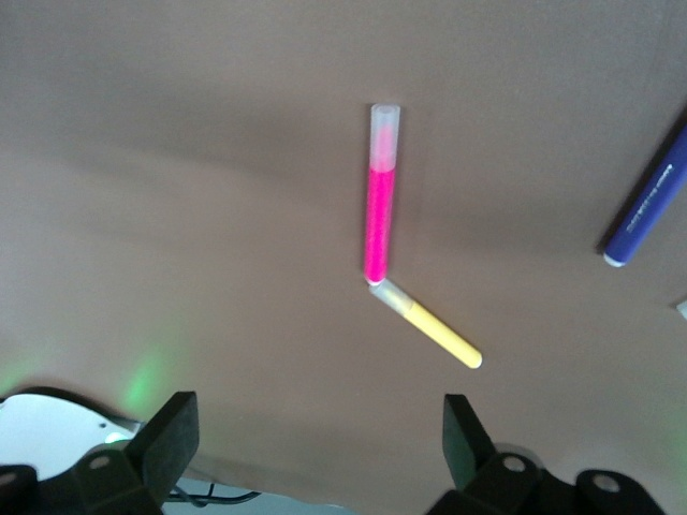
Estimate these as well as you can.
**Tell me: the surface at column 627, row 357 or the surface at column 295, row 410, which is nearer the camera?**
surface at column 627, row 357

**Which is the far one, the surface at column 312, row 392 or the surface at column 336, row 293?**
surface at column 312, row 392

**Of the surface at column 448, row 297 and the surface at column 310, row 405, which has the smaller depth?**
surface at column 448, row 297

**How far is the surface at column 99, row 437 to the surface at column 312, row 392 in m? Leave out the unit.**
0.289

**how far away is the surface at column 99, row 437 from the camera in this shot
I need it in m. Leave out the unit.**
0.511

